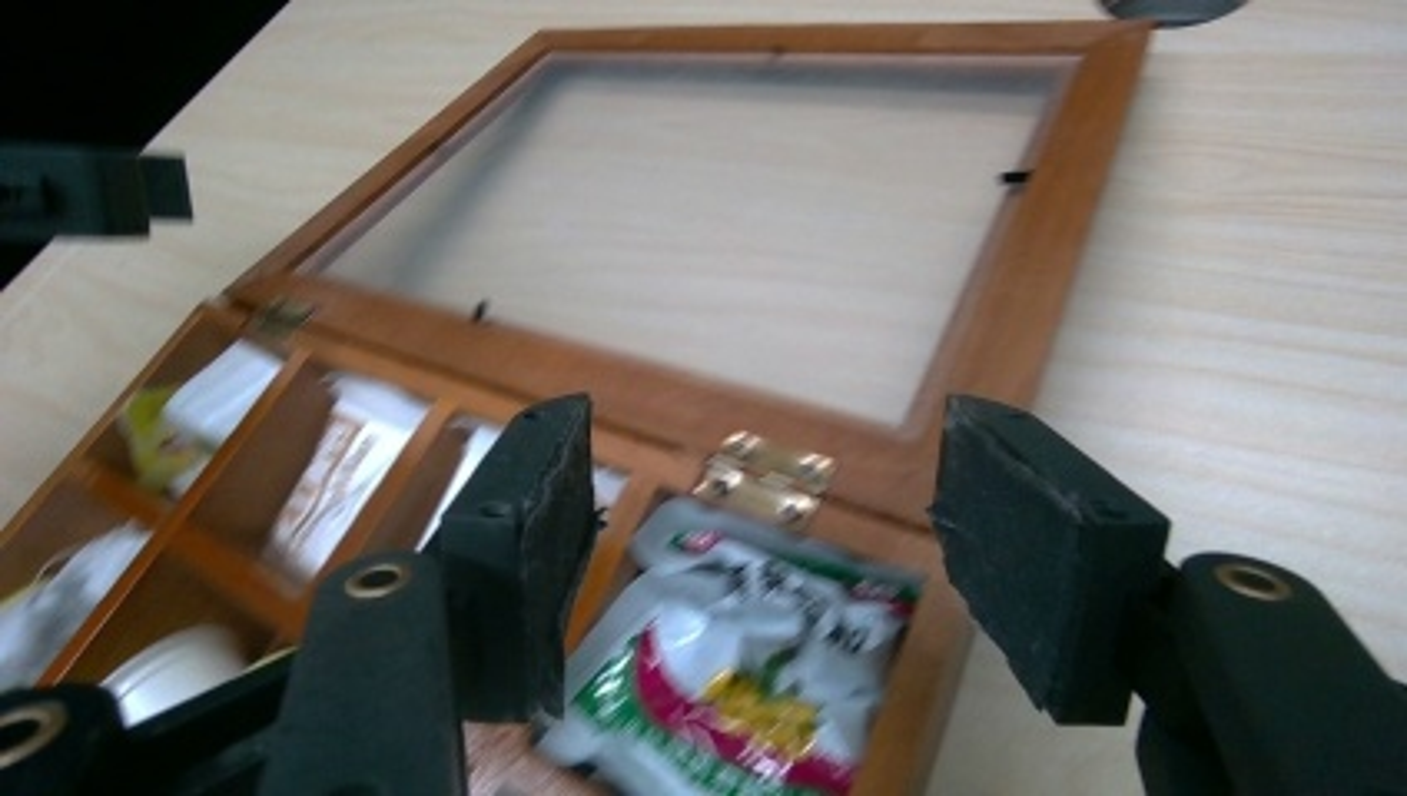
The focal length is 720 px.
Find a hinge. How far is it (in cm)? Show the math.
Location: (764, 479)
Opposite edges: (710, 457), (822, 499)
Apparent span = √((822 − 710)² + (499 − 457)²) = 120 px
Real span ≈ 2.5 cm
Distance = focal length × real span / apparent span = 720 × 2.5 / 120 = 15.0 cm
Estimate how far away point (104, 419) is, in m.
0.23
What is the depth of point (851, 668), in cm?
13.0
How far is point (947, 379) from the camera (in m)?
0.15
